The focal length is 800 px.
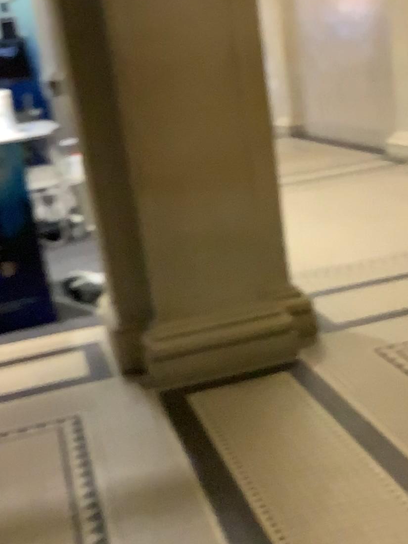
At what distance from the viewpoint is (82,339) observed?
4483 mm

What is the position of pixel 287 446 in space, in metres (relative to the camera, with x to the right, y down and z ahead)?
(0.31, 0.66, 2.99)

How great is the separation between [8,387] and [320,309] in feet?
5.49

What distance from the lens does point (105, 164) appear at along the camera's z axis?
11.7 feet

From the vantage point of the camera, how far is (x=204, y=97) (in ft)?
11.8

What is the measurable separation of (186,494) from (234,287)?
1290 millimetres

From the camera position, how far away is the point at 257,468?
9.37ft

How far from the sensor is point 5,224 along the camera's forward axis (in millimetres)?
4753

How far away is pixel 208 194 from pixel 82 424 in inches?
45.8

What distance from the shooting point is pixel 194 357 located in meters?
3.74

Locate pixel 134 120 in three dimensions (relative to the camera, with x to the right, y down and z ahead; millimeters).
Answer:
(-299, -660, 3540)

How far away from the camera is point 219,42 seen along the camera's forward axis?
3.62 m

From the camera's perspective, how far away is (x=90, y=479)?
2953 millimetres

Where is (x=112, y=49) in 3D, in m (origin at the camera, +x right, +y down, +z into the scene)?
(-0.38, -0.93, 3.43)

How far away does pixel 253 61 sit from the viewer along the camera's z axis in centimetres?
369
